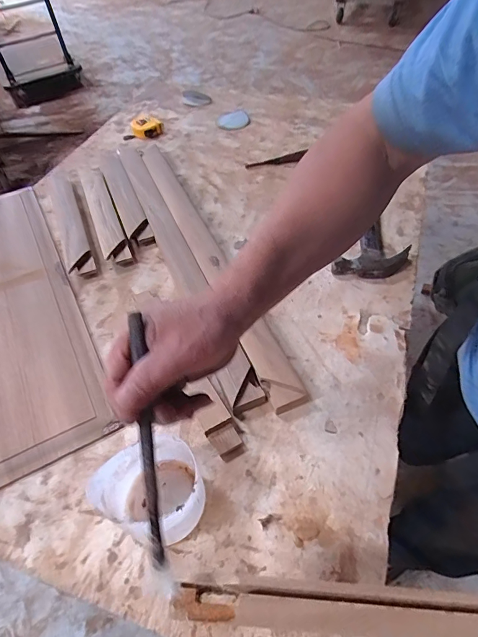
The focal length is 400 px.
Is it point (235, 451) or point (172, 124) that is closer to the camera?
point (235, 451)

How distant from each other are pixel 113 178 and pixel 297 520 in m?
0.751

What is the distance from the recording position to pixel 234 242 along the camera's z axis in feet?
2.471

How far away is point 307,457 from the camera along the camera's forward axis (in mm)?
489

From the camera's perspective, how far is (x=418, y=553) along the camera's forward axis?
874mm

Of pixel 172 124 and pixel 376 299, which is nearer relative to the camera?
pixel 376 299

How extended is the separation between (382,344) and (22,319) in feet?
1.854

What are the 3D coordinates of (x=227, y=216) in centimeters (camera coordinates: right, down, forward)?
(-2.4, -20.7, 80.9)

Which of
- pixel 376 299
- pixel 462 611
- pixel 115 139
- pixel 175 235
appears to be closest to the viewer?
pixel 462 611

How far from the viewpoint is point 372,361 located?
57.0 centimetres

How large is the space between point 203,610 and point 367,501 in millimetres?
246

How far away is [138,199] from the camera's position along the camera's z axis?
81.4 centimetres

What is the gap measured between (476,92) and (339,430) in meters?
0.382

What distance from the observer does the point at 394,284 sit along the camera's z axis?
661mm

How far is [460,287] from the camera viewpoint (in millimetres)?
567

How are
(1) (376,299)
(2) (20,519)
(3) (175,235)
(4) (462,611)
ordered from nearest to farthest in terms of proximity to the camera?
(4) (462,611) < (2) (20,519) < (1) (376,299) < (3) (175,235)

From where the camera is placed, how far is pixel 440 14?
0.300 meters

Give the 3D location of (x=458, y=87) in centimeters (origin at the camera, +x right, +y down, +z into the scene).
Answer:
(15.3, -16.1, 27.7)

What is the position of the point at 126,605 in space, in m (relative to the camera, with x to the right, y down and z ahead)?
(-0.114, 0.290, 0.405)

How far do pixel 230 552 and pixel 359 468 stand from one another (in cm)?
17.6

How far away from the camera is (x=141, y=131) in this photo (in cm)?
102.2

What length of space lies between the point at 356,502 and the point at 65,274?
59.5 centimetres

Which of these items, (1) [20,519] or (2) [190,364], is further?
(1) [20,519]
